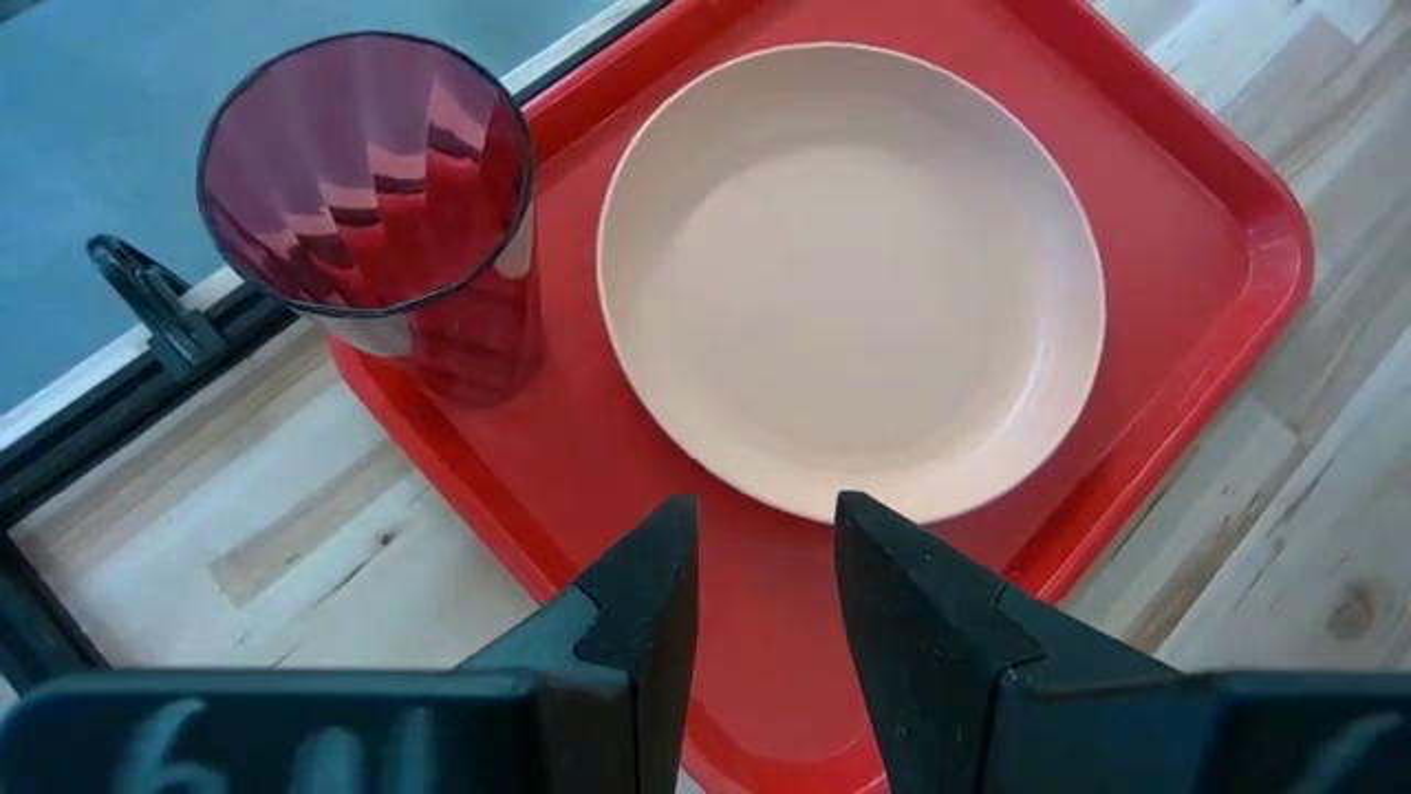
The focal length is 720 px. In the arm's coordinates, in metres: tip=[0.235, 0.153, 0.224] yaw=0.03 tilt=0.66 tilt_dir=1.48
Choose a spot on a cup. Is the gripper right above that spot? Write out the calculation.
Cup: at (364, 168)
Where the gripper would land: (687, 593)
Offset right in the image ~ -0.120 m
Offset up in the image ~ 0.136 m
Image right, in the arm's axes = (cos(yaw), sin(yaw)) = (cos(0.03), sin(0.03)) = (1.000, 0.030)
Image up, in the arm's axes = (-sin(yaw), cos(yaw)) = (-0.030, 1.000)
Move = offset right * image right + offset up * image up = -0.120 * (1.000, 0.030) + 0.136 * (-0.030, 1.000) = (-0.124, 0.132) m
Goal = tip + move = (0.235, 0.153) + (-0.124, 0.132) = (0.111, 0.285) m
Length of the move = sqrt((-0.124)**2 + 0.132**2) = 0.181 m
Lined up (within 0.02 m)? 0.181 >= 0.02, so no
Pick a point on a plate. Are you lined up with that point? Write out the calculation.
Plate: at (849, 263)
Where the gripper would land: (687, 593)
Offset right in the image ~ 0.083 m
Offset up in the image ~ 0.168 m
Image right, in the arm's axes = (cos(yaw), sin(yaw)) = (cos(0.03), sin(0.03)) = (1.000, 0.030)
Image up, in the arm's axes = (-sin(yaw), cos(yaw)) = (-0.030, 1.000)
Move = offset right * image right + offset up * image up = 0.083 * (1.000, 0.030) + 0.168 * (-0.030, 1.000) = (0.078, 0.170) m
Goal = tip + move = (0.235, 0.153) + (0.078, 0.170) = (0.313, 0.323) m
Length of the move = sqrt(0.078**2 + 0.170**2) = 0.187 m
Lined up (within 0.02 m)? 0.187 >= 0.02, so no
